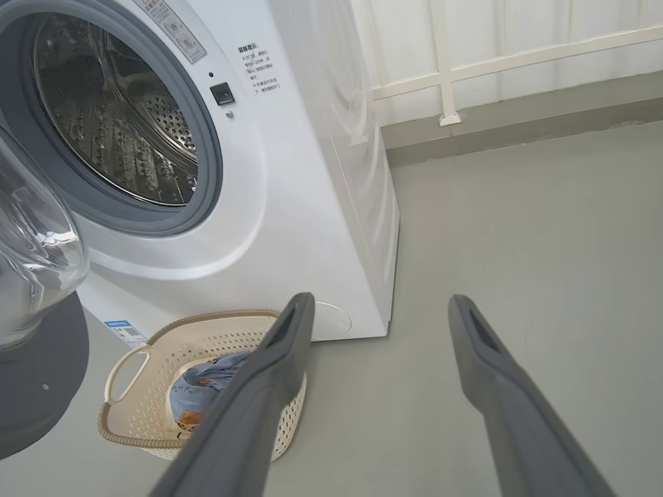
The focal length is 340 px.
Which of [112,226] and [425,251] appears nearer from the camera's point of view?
[112,226]

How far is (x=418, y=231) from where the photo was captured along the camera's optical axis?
841 mm

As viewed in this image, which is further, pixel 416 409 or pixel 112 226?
pixel 112 226

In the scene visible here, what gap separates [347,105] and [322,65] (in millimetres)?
95

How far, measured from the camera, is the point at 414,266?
2.439 feet

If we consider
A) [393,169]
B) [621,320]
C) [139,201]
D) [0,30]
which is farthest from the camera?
[393,169]

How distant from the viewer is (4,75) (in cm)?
45.3

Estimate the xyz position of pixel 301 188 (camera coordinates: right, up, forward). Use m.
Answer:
(-0.036, 0.075, 0.436)

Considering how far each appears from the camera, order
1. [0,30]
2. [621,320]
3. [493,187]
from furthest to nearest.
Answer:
[493,187], [621,320], [0,30]

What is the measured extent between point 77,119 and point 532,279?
2.680ft

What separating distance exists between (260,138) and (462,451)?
470mm

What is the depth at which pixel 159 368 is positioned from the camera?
0.625m

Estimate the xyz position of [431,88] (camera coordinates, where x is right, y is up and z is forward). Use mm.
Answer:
(344, 552, 1146)

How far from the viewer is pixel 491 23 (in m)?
1.003

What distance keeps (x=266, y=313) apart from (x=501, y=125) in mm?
917

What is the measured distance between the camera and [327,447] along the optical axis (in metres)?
0.500

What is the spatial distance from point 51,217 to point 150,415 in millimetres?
361

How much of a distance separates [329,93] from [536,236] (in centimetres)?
53.0

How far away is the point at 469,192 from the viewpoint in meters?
0.907

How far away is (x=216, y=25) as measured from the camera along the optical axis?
344mm

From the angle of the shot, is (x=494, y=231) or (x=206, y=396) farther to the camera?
(x=494, y=231)

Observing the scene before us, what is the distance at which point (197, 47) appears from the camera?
0.374m

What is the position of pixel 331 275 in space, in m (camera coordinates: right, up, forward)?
(0.002, -0.041, 0.524)
